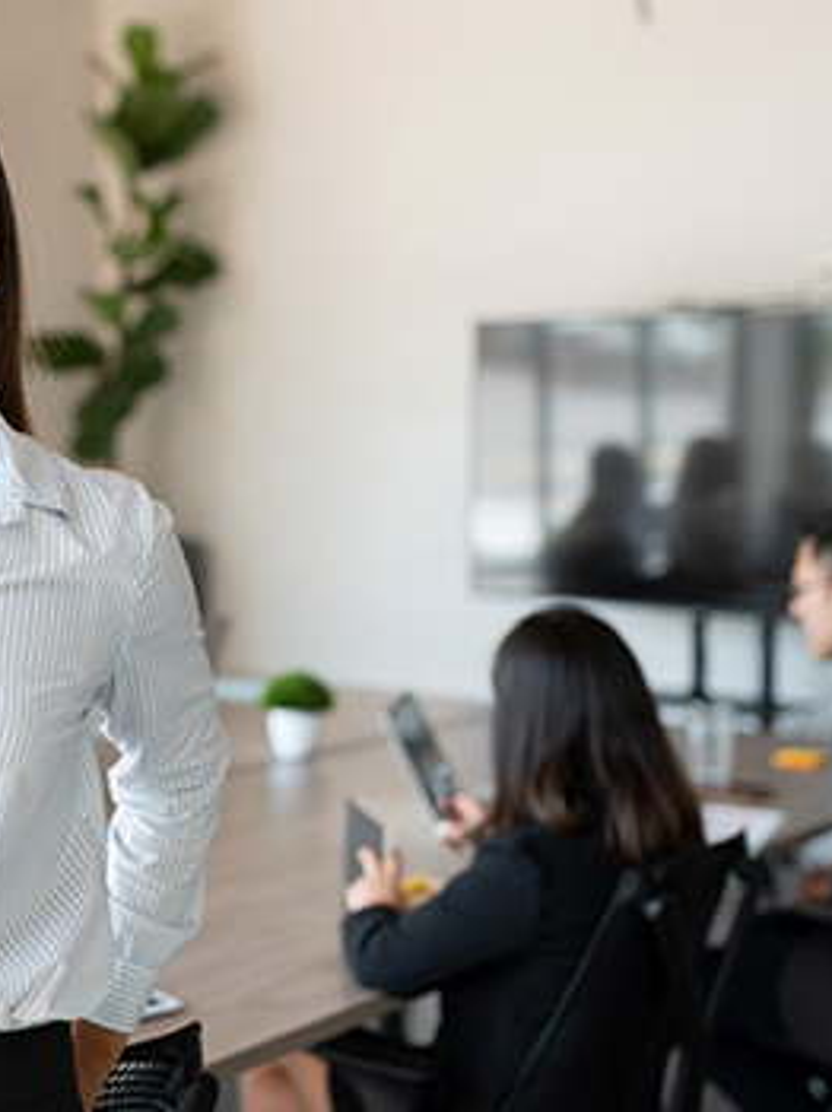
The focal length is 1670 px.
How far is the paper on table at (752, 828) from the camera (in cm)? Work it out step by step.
Opposite edges: (701, 813), (784, 822)
Physical span: about 15.0 cm
Span in the image = sqrt((784 - 701)^2 + (822 - 813)^2) = 83 px
Depth = focal length * physical span / span in the image = 1670 * 15.0 / 83 = 301.8 cm
